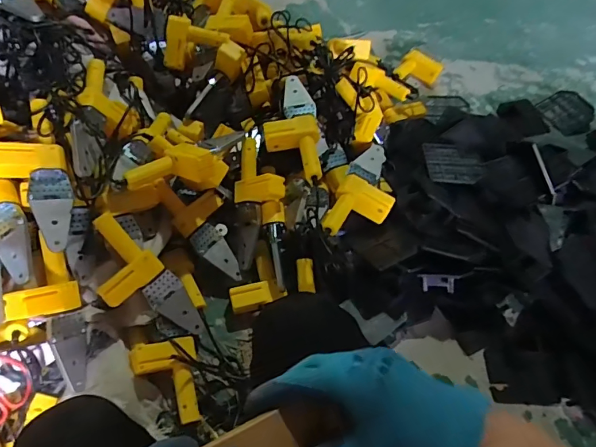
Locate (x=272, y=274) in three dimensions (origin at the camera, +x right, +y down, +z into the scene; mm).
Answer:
(-55, 106, 895)

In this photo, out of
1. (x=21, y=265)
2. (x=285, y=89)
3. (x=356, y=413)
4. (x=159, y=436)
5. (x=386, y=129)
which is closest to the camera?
(x=356, y=413)

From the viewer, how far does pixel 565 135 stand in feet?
4.291

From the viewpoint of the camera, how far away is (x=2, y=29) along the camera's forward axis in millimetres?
829

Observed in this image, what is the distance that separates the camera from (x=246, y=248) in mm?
899

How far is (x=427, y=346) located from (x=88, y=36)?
38.50 inches

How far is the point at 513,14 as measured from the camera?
1.617 meters

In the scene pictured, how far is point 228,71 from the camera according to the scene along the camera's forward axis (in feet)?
3.398

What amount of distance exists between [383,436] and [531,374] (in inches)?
29.63

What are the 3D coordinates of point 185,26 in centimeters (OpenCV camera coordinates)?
(-26.1, -45.4, 97.7)

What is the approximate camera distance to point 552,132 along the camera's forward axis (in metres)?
1.309

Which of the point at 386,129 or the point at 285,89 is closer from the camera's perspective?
the point at 285,89

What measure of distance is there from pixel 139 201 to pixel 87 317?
231 mm

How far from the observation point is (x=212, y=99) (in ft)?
3.483

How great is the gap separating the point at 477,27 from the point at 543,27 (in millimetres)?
236

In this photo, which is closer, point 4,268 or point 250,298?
point 4,268

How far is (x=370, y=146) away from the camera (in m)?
1.034

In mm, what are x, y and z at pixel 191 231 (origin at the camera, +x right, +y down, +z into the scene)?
(-218, 16, 866)

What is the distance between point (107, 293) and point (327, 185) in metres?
0.528

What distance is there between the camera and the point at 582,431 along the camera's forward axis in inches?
32.75

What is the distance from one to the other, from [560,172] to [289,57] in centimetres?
70.0

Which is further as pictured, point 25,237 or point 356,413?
point 25,237

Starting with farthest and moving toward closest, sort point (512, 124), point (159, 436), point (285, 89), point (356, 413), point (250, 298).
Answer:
point (512, 124), point (285, 89), point (250, 298), point (159, 436), point (356, 413)
